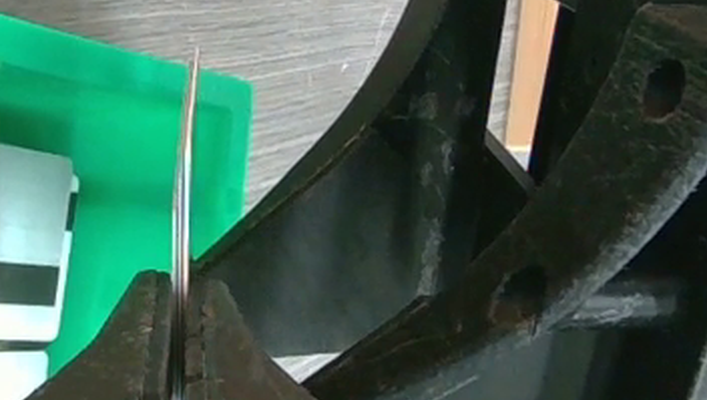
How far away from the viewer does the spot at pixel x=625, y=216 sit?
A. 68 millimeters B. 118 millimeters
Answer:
B
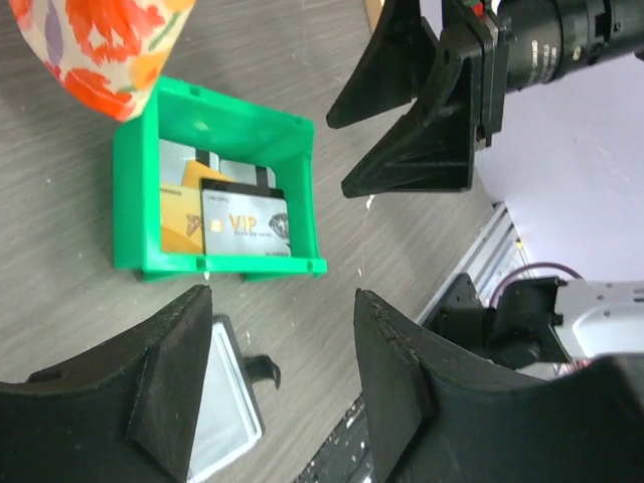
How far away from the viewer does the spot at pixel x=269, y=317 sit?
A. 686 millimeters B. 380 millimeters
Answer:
B
